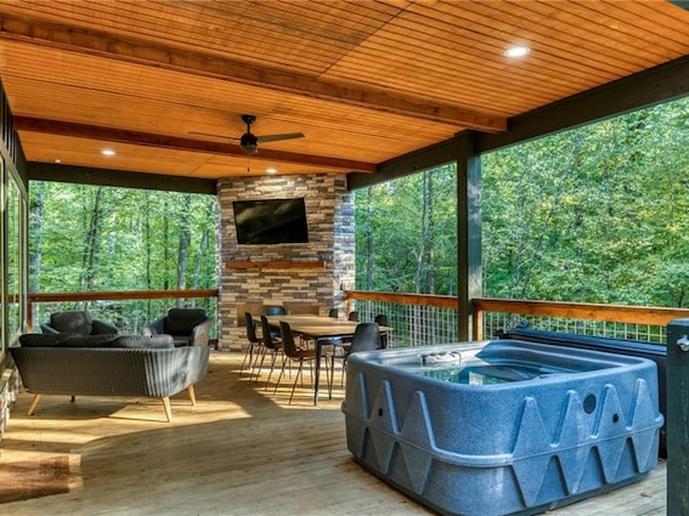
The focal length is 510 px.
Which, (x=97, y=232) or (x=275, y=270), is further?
(x=97, y=232)

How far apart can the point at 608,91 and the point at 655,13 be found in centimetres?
134

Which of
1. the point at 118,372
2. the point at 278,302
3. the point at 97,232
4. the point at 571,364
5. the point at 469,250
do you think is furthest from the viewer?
the point at 97,232

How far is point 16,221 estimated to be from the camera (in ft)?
20.1

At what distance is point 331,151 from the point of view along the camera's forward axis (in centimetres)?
715

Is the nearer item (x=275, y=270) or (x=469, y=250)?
(x=469, y=250)

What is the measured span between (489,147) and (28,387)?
522 cm

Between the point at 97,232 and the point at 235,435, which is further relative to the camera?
the point at 97,232

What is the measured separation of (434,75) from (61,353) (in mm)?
3977

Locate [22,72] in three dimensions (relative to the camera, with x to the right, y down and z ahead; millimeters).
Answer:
(-2706, -1563, 4273)

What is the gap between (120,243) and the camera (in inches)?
548

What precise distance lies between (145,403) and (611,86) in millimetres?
5338

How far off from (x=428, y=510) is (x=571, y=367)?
61.0 inches

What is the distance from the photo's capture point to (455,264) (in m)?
12.7

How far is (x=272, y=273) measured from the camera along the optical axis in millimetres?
8533

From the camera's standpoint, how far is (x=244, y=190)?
8728 mm

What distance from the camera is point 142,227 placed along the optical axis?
46.8 ft

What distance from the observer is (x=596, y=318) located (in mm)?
4415

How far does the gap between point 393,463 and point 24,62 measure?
4.11 meters

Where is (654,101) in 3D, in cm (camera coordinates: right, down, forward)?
(255, -129, 418)

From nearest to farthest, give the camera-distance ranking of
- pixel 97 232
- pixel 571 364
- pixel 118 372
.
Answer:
pixel 571 364, pixel 118 372, pixel 97 232

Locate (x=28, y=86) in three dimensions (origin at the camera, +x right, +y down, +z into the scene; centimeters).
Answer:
(-289, -157, 465)

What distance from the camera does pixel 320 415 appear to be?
464 centimetres
